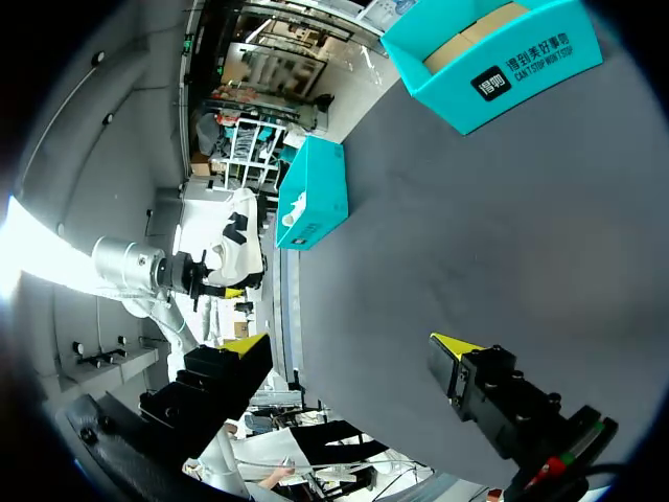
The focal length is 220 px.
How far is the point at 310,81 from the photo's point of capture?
3.896 metres

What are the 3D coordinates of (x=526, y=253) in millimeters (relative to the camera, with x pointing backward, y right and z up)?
(-232, 241, 5)

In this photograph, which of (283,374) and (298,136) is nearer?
(283,374)

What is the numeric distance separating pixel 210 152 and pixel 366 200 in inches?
154.19

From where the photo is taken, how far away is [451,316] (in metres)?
0.336

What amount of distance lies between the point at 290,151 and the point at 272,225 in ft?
8.077

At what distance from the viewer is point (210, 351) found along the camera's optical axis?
71 millimetres

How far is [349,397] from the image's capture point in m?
0.581

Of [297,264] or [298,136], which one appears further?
[298,136]

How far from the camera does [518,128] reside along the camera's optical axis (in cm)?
22.3

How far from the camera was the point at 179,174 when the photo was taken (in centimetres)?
361.9

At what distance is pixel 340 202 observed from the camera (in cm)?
65.5

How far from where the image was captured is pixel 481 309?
28.9cm

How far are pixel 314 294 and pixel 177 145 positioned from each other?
4679 mm

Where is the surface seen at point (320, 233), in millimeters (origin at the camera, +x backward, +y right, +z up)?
(-771, -109, 83)

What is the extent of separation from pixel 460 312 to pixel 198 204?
571.1 centimetres

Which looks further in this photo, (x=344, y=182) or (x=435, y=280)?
(x=344, y=182)

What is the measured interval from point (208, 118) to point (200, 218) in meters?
2.726

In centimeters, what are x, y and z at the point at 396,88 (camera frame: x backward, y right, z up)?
(-48.0, 13.0, 48.1)

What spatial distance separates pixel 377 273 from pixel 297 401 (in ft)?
7.350

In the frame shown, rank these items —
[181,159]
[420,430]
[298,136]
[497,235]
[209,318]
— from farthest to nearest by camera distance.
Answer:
[181,159] > [298,136] > [209,318] > [420,430] > [497,235]

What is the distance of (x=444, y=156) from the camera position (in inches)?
14.18

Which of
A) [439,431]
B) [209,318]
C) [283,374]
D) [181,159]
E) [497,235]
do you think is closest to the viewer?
[497,235]
